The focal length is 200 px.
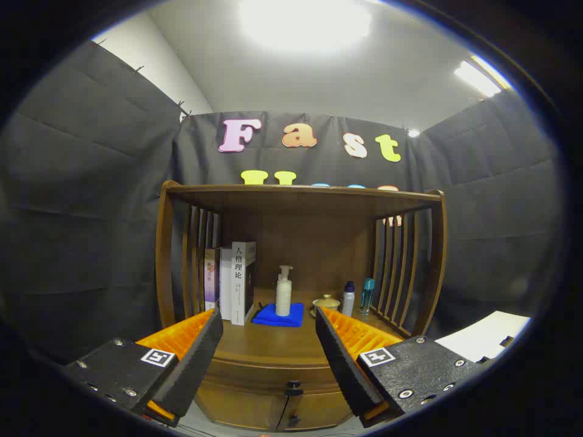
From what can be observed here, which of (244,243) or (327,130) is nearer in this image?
(244,243)

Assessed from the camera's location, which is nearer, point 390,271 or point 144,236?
point 390,271

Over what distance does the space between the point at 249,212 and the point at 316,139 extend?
2.860 feet

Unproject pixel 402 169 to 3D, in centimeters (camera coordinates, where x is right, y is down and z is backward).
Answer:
(81.9, -41.6, -125.5)

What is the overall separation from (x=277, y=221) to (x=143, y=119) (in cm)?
108.6

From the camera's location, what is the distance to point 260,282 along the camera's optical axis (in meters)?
0.630

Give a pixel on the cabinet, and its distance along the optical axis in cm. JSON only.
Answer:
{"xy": [299, 254], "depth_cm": 64.8}

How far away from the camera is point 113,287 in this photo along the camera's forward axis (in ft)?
1.880

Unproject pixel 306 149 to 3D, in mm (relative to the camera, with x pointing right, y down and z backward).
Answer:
(102, -497, -1186)

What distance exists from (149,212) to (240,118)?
0.937 m

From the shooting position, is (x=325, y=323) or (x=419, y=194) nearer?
(x=325, y=323)

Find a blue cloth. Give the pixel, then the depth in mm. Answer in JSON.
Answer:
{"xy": [279, 315], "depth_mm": 507}

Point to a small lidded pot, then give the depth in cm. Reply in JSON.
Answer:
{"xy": [325, 302], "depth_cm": 53.3}

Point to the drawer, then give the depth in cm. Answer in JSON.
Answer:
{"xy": [263, 369], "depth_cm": 27.1}

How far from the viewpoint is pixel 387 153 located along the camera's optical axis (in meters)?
1.263

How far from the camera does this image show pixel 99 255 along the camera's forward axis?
21.39 inches

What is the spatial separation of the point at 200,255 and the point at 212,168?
31.02 inches

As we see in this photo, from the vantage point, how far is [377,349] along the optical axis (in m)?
0.067

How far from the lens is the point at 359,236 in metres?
0.659

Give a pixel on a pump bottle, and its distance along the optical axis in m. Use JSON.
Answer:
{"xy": [285, 292], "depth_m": 0.529}

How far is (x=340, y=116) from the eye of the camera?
1.286 metres

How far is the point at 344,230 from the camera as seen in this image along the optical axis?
2.167 feet
